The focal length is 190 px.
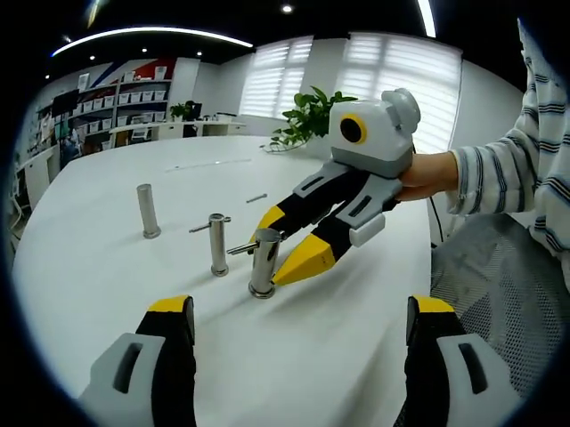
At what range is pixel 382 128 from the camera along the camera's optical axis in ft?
0.415

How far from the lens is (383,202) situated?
0.465 feet

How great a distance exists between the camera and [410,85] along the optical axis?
1673 mm

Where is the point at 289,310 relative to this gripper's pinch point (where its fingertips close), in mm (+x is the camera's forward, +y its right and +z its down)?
(40, -11, 26)

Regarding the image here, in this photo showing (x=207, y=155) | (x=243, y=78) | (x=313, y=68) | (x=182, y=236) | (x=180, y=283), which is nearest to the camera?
(x=180, y=283)

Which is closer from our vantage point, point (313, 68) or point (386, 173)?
point (386, 173)

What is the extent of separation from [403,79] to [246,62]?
3617mm

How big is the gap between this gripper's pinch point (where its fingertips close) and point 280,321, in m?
0.045

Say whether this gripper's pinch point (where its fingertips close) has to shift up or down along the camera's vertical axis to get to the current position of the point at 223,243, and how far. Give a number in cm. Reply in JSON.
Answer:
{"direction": "up", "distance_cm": 3.5}

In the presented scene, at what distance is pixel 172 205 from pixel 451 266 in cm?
47.1

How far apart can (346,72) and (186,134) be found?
3.108m

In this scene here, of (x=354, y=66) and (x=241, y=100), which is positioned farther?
(x=241, y=100)

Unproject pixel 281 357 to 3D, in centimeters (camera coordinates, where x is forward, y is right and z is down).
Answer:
(11.4, -1.2, 10.6)

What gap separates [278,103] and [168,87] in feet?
10.181

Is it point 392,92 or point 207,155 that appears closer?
point 392,92

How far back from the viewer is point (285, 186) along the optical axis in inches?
17.18

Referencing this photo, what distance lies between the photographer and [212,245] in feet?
0.511

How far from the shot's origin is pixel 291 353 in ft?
0.388

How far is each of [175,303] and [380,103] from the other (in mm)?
199

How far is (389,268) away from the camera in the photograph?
0.786ft

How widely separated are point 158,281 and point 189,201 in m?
0.175

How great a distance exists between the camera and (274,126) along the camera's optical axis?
318.5 cm

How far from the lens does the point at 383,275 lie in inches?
8.84

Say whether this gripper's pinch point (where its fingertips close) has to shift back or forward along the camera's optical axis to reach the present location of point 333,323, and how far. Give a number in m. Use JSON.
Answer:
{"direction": "forward", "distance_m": 0.036}

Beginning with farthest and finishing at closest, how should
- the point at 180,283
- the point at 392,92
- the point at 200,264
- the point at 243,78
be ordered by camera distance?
1. the point at 243,78
2. the point at 200,264
3. the point at 180,283
4. the point at 392,92

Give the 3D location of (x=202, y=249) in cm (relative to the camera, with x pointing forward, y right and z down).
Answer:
(19.7, -11.0, 3.7)

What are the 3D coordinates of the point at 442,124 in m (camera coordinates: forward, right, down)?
(1.603, 1.768, -1.149)
